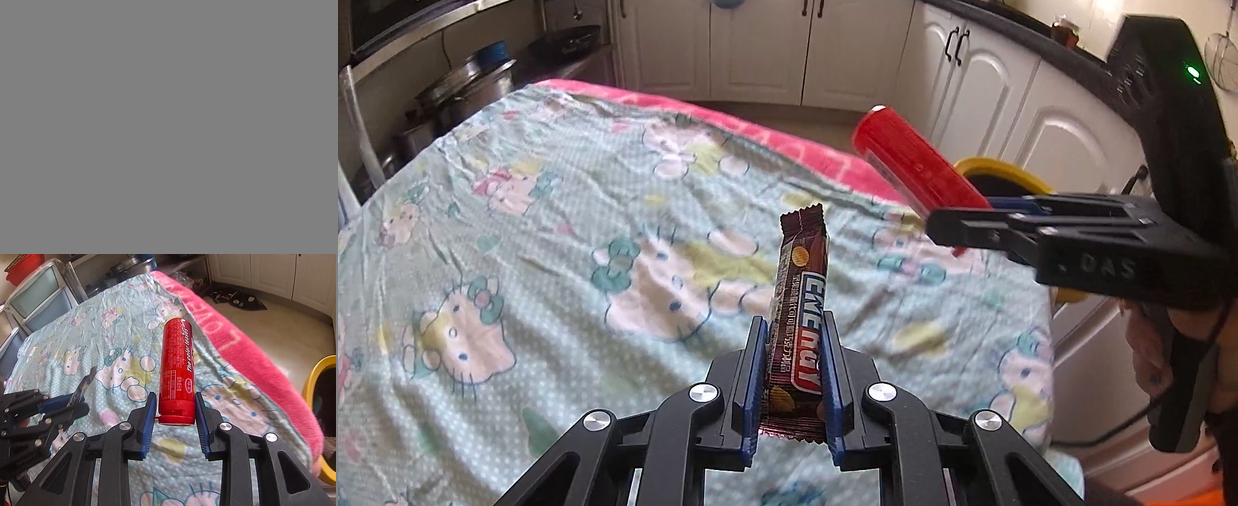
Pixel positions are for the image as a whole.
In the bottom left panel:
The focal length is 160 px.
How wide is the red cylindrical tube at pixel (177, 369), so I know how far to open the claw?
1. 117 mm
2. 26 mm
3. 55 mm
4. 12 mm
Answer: 2
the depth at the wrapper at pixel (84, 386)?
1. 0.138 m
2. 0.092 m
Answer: 1
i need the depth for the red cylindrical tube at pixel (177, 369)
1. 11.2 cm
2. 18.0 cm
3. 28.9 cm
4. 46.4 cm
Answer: 1
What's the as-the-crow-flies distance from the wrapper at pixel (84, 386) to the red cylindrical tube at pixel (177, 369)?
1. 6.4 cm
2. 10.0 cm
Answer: 2
